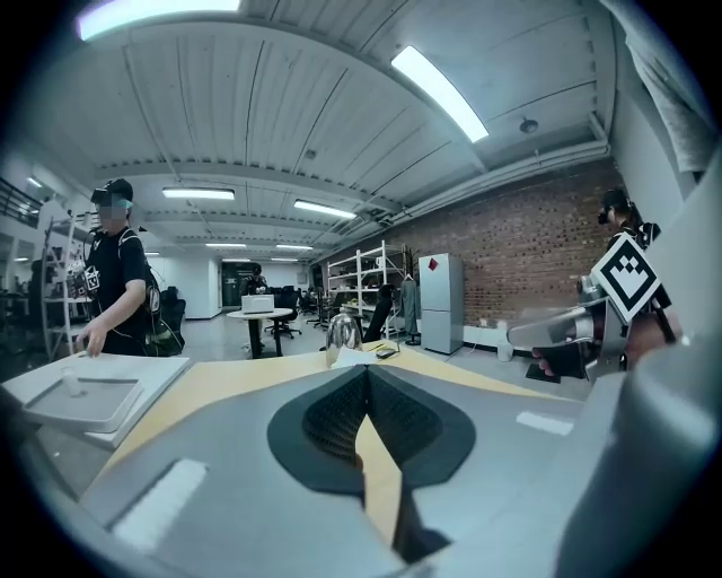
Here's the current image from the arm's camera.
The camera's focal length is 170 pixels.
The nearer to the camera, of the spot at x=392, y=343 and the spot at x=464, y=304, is the spot at x=392, y=343.
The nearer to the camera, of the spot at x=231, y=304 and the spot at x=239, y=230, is the spot at x=239, y=230.
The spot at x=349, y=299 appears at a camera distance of 4.87 m.
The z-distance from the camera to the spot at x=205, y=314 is 4.36 m.
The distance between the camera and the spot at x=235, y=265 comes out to 4.96 m.
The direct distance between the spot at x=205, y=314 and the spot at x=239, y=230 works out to 3.03 m.
